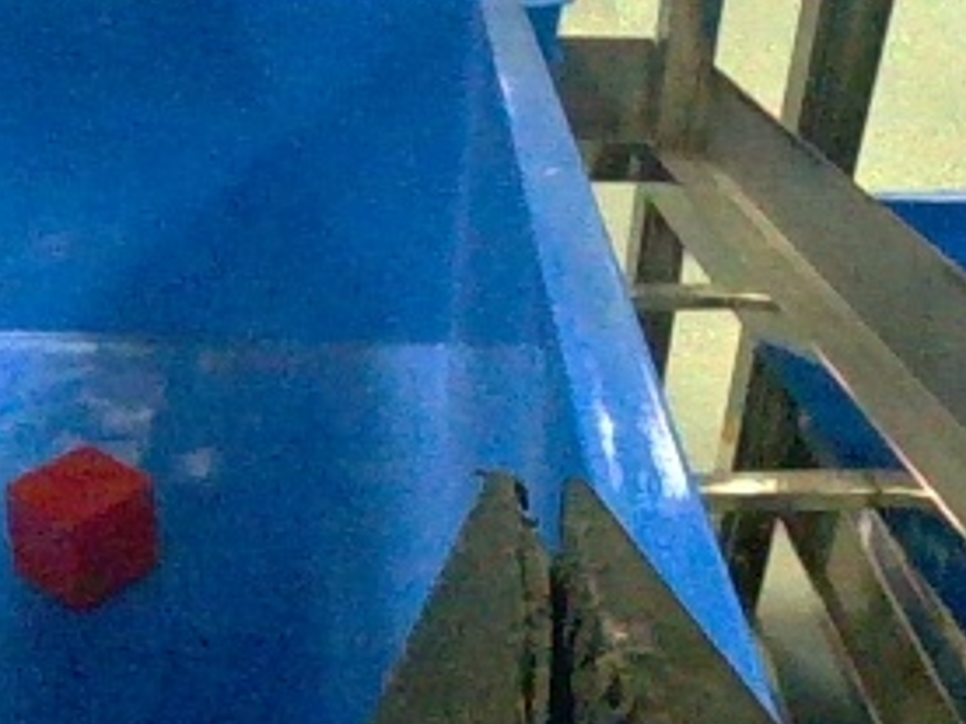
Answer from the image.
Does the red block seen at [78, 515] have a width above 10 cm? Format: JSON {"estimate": false}
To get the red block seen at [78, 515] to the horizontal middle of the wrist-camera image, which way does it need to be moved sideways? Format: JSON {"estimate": "right"}
